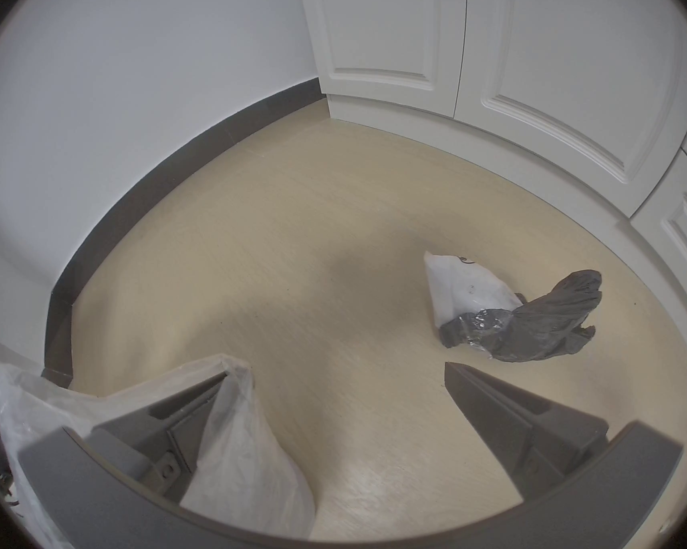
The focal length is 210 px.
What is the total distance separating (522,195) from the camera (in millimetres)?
319

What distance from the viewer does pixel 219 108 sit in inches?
18.23

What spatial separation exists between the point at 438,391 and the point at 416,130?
20.48 inches

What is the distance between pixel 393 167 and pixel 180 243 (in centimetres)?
48.7

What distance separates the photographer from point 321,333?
25.4 centimetres

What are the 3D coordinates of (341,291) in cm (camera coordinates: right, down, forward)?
(-0.2, 2.2, 27.8)

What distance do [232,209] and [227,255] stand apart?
12.4cm

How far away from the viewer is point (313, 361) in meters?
0.24

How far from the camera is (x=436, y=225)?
0.31m

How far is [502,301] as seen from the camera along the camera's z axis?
17.0 centimetres

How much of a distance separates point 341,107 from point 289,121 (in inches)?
8.42

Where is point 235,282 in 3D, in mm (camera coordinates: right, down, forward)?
(-171, 14, 308)

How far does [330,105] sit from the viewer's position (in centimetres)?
52.2

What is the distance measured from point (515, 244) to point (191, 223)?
64.8cm

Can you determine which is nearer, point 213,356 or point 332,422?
point 332,422

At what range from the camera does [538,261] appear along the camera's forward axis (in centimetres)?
25.3

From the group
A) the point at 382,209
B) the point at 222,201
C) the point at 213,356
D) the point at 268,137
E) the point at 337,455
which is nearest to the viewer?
the point at 337,455

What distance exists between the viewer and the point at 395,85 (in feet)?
1.11

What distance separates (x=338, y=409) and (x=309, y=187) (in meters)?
0.38

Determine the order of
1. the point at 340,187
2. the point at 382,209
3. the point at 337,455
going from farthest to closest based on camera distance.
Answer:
the point at 340,187 → the point at 382,209 → the point at 337,455

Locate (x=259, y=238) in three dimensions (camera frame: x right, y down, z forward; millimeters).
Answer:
(-147, -63, 347)

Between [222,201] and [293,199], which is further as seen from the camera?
[222,201]
